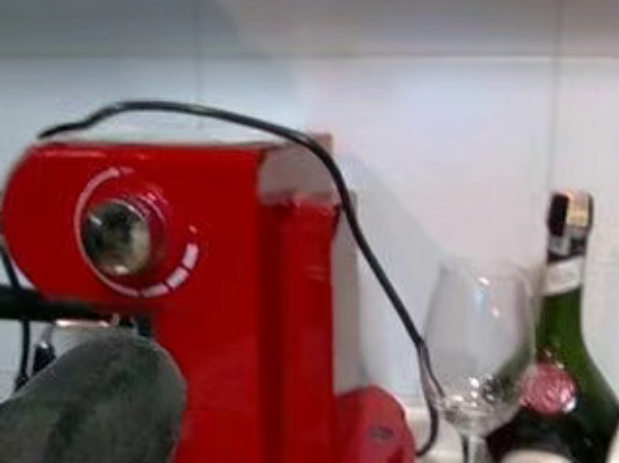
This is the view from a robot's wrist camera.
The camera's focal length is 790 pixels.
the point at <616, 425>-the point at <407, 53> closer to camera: the point at <616, 425>
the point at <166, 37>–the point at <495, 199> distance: 29.7cm
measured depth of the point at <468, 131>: 62.2cm
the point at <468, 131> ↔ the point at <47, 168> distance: 31.5cm
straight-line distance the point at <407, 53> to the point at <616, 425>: 32.2cm
